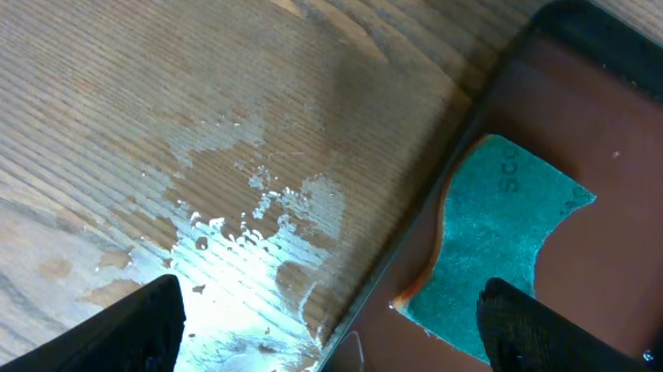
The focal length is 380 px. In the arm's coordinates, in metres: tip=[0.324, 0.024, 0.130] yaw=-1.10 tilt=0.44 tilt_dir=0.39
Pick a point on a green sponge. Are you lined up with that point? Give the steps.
Green sponge: pixel (512, 198)
Where the gripper would land: (322, 213)
Gap right in the picture ≈ 0.103 m
Gap up in the picture ≈ 0.014 m
Picture right, in the arm's axes = (cos(yaw), sin(yaw)) = (cos(-1.10), sin(-1.10)) = (0.454, -0.891)
Picture up, in the arm's axes = (-sin(yaw), cos(yaw)) = (0.891, 0.454)
Move = gap right * picture right + gap up * picture up = 0.103 * (0.454, -0.891) + 0.014 * (0.891, 0.454) = (0.059, -0.085) m
Goal = tip + move = (0.324, 0.024) + (0.059, -0.085) = (0.383, -0.061) m
Distance to move = sqrt(0.059^2 + (-0.085)^2) = 0.103 m
Lined up (within 0.02 m)? 0.103 >= 0.02, so no
